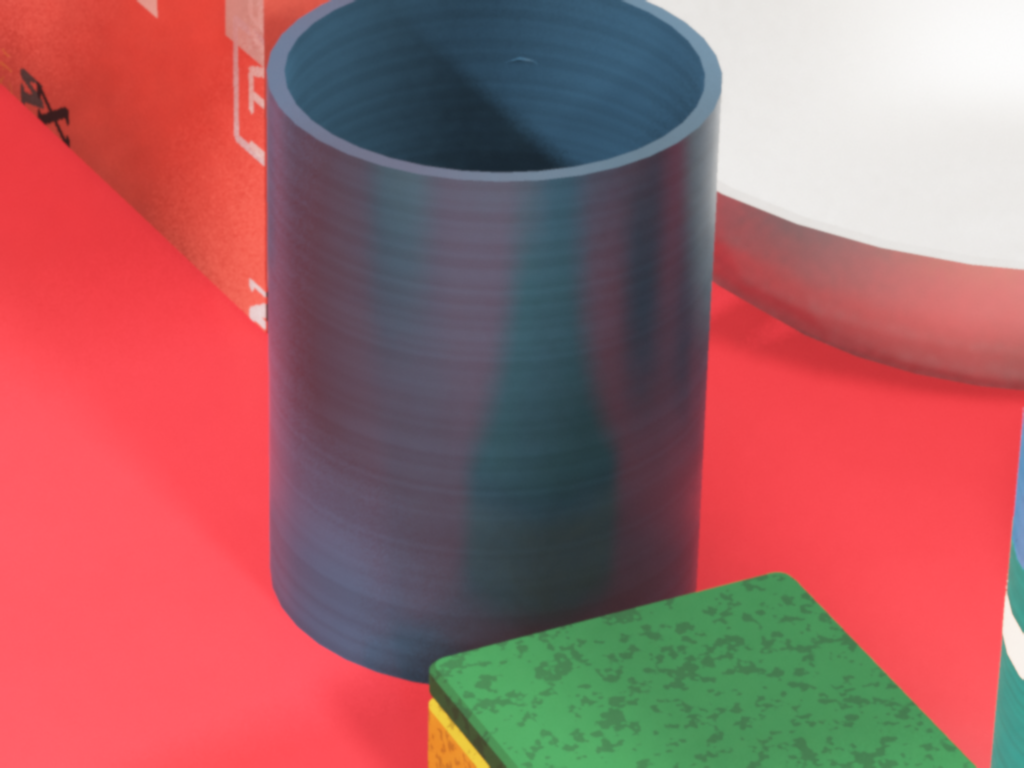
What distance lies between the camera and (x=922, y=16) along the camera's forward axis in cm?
99.3

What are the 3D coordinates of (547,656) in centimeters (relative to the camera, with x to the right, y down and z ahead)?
(0.6, 4.5, 77.2)

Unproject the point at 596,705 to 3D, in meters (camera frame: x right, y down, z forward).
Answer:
(0.014, 0.052, 0.761)

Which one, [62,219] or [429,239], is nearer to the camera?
[429,239]

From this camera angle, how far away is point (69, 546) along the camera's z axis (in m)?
0.847

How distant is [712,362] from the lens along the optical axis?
0.907 meters

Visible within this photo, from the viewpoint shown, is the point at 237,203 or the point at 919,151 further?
the point at 919,151

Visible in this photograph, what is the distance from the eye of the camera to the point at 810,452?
0.880m

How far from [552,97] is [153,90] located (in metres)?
0.124

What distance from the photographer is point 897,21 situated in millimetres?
991

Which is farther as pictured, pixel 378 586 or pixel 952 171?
pixel 952 171

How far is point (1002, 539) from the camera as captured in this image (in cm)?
85.6

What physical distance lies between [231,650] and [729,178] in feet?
0.596

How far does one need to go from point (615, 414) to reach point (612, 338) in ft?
0.050

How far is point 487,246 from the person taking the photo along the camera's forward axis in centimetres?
76.6

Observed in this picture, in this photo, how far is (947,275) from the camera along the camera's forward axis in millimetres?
837

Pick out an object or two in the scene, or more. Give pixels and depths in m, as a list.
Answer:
- mug (485, 318): 0.773 m

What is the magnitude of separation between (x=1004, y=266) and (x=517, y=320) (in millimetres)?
106
